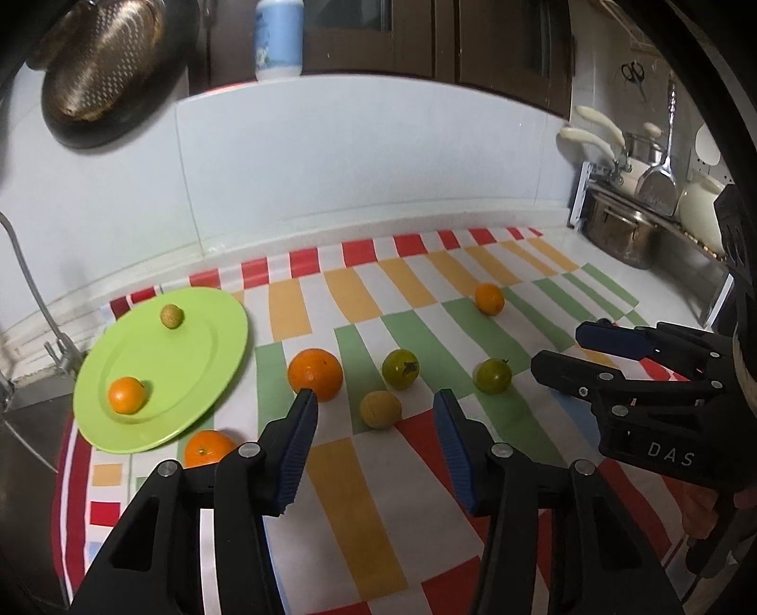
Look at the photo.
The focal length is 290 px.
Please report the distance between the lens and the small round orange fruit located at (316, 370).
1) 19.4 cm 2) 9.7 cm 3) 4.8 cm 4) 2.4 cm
1
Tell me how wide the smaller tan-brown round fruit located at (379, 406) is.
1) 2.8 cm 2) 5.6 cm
1
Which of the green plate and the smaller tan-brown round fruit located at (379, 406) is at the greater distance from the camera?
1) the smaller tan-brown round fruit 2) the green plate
2
